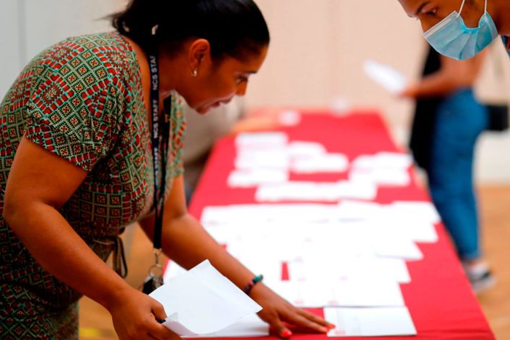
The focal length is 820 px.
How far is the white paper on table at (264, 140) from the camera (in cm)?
425.0
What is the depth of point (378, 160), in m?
3.672
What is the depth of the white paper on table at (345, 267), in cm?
221.3
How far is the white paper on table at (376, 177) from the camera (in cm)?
339.8
